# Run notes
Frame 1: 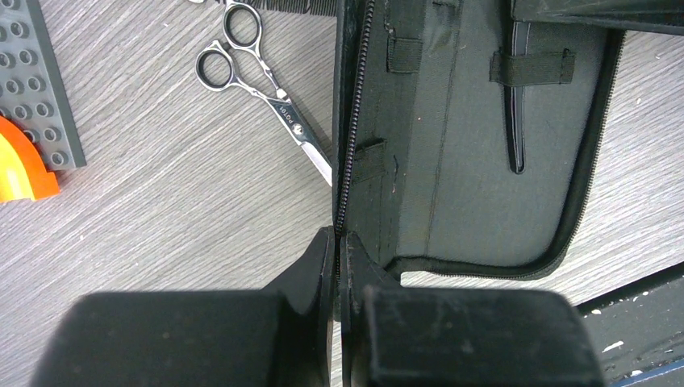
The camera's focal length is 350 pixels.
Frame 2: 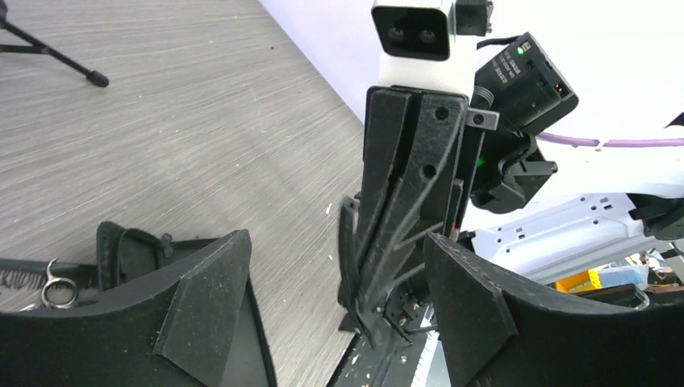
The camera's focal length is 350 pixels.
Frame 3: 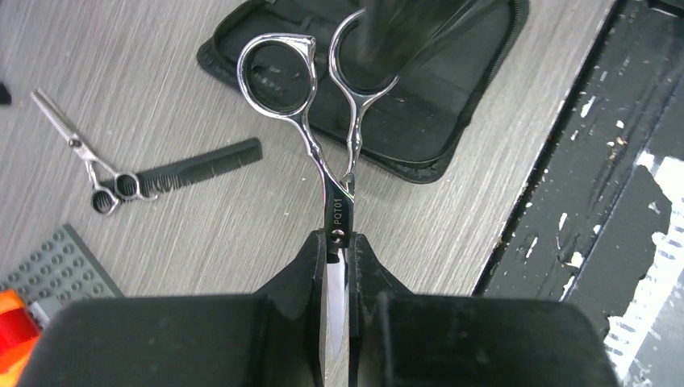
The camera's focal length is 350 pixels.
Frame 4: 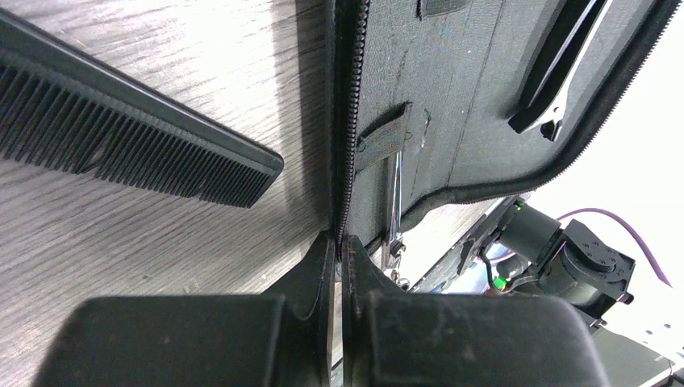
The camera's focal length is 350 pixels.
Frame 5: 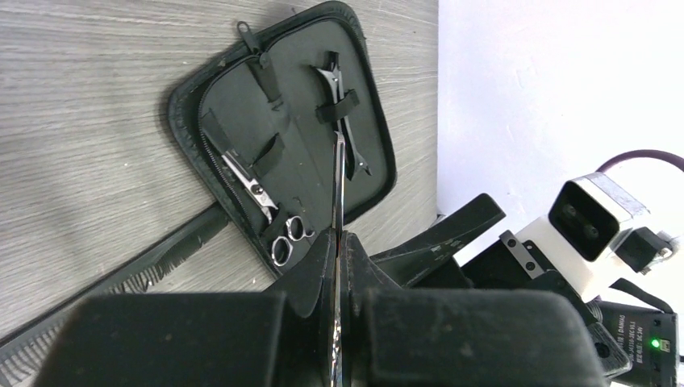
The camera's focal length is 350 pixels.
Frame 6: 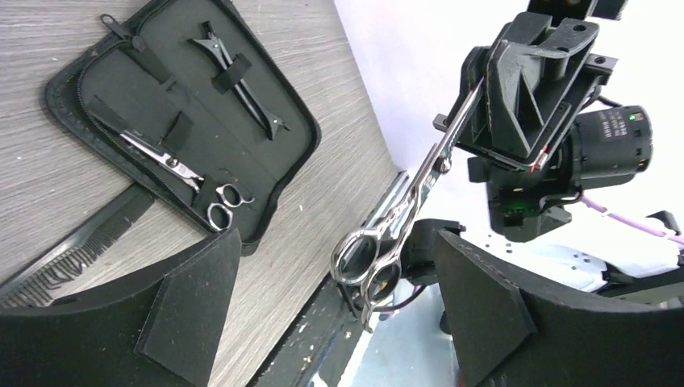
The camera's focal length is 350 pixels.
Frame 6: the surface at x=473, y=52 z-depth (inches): 6.7
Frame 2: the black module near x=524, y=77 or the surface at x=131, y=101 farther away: surface at x=131, y=101
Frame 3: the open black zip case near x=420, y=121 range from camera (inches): 10.9
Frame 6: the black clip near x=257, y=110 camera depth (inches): 14.3
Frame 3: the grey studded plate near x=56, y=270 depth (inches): 13.1
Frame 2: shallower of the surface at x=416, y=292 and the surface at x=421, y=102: surface at x=421, y=102
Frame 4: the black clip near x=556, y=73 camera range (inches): 7.7
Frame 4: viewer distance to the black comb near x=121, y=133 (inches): 2.9
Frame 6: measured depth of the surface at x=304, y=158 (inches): 16.3
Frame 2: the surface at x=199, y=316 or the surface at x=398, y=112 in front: surface at x=199, y=316
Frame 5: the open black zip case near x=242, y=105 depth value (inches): 10.5
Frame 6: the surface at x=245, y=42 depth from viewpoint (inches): 13.5
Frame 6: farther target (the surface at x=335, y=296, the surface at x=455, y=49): surface at x=455, y=49
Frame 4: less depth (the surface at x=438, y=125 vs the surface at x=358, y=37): surface at x=358, y=37
